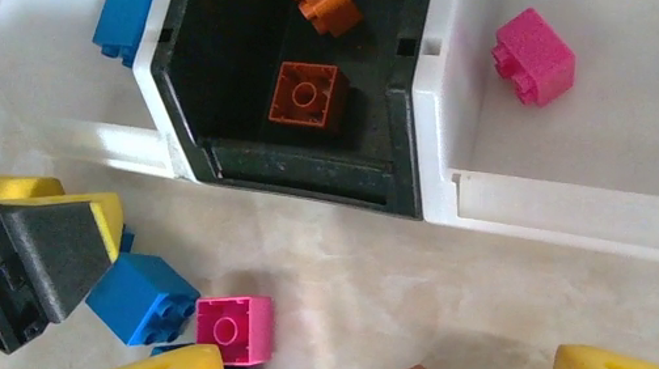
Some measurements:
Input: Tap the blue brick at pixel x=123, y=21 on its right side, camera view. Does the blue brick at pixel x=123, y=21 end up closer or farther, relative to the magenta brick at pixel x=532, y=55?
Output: farther
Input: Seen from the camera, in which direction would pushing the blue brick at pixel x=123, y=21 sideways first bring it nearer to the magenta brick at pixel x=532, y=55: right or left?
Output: right
